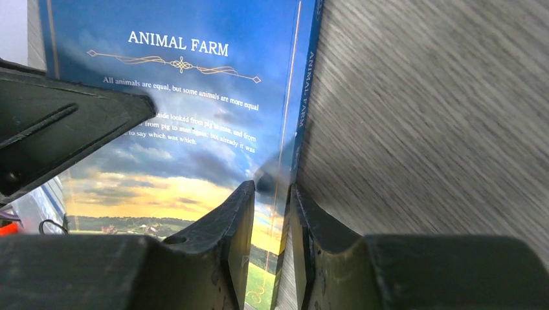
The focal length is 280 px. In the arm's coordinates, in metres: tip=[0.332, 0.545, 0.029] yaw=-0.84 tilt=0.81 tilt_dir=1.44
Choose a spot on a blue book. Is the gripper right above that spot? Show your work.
Blue book: pixel (218, 55)
Where the gripper would land: (270, 187)
Offset right in the picture ≈ -0.023 m
Offset up in the picture ≈ 0.066 m
Picture right, in the arm's axes = (cos(yaw), sin(yaw)) = (cos(-0.84), sin(-0.84)) = (0.667, -0.745)
Picture up, in the arm's axes = (-sin(yaw), cos(yaw)) = (0.745, 0.667)
Move = offset right × picture right + offset up × picture up = -0.023 × (0.667, -0.745) + 0.066 × (0.745, 0.667) = (0.034, 0.061) m
Target = tip + move = (0.332, 0.545) + (0.034, 0.061) = (0.366, 0.606) m
Length of the move = √(0.034² + 0.061²) = 0.070 m
Lined up (within 0.02 m)? 0.070 ≥ 0.02, so no
